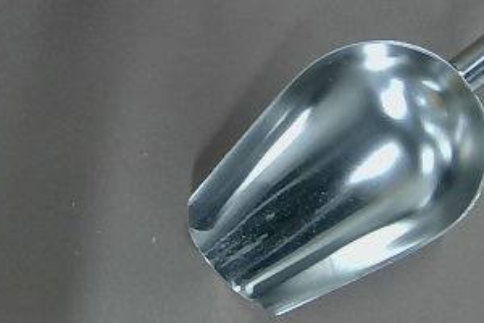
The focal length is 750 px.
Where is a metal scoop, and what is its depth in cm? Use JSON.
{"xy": [365, 162], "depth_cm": 34.8}
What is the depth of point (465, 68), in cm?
33.5
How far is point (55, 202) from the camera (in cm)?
37.1
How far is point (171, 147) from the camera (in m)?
0.373
